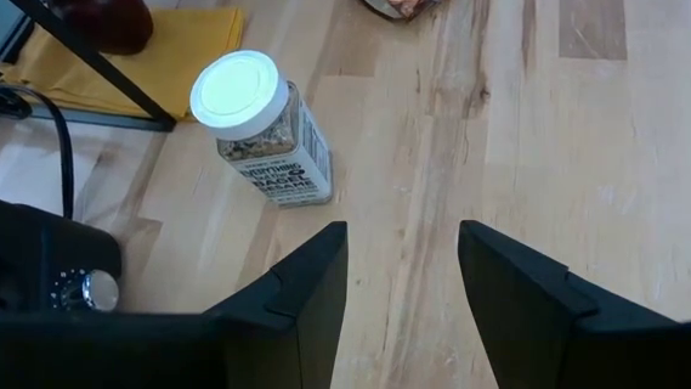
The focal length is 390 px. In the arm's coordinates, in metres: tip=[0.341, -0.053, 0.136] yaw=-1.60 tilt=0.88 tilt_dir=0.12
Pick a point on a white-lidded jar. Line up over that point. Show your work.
White-lidded jar: at (258, 128)
Going straight down, the gripper lands at: (417, 321)
Offset right in the image ≈ -0.064 m
Offset up in the image ≈ 0.072 m
Image right, in the arm's axes = (cos(yaw), sin(yaw)) = (cos(-1.60), sin(-1.60)) = (-0.029, -1.000)
Image up, in the arm's axes = (-sin(yaw), cos(yaw)) = (1.000, -0.029)
Move = offset right × image right + offset up × image up = -0.064 × (-0.029, -1.000) + 0.072 × (1.000, -0.029) = (0.074, 0.062) m
Target = tip + move = (0.341, -0.053) + (0.074, 0.062) = (0.415, 0.009) m
Length of the move = √(0.074² + 0.062²) = 0.097 m
Lined up before the move (within 0.02 m)? 0.097 ≥ 0.02, so no
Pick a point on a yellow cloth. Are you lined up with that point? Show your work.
Yellow cloth: at (124, 55)
Going straight down, the gripper lands at: (417, 321)
Offset right in the image ≈ -0.254 m
Offset up in the image ≈ 0.239 m
Image right, in the arm's axes = (cos(yaw), sin(yaw)) = (cos(-1.60), sin(-1.60)) = (-0.029, -1.000)
Image up, in the arm's axes = (-sin(yaw), cos(yaw)) = (1.000, -0.029)
Move = offset right × image right + offset up × image up = -0.254 × (-0.029, -1.000) + 0.239 × (1.000, -0.029) = (0.246, 0.247) m
Target = tip + move = (0.341, -0.053) + (0.246, 0.247) = (0.587, 0.194) m
Length of the move = √(0.246² + 0.247²) = 0.349 m
Lined up (within 0.02 m)? 0.349 ≥ 0.02, so no
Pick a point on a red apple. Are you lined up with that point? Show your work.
Red apple: at (100, 6)
Going straight down, the gripper lands at: (417, 321)
Offset right in the image ≈ -0.234 m
Offset up in the image ≈ 0.235 m
Image right, in the arm's axes = (cos(yaw), sin(yaw)) = (cos(-1.60), sin(-1.60)) = (-0.029, -1.000)
Image up, in the arm's axes = (-sin(yaw), cos(yaw)) = (1.000, -0.029)
Move = offset right × image right + offset up × image up = -0.234 × (-0.029, -1.000) + 0.235 × (1.000, -0.029) = (0.242, 0.227) m
Target = tip + move = (0.341, -0.053) + (0.242, 0.227) = (0.583, 0.174) m
Length of the move = √(0.242² + 0.227²) = 0.332 m
Lined up (within 0.02 m)? 0.332 ≥ 0.02, so no
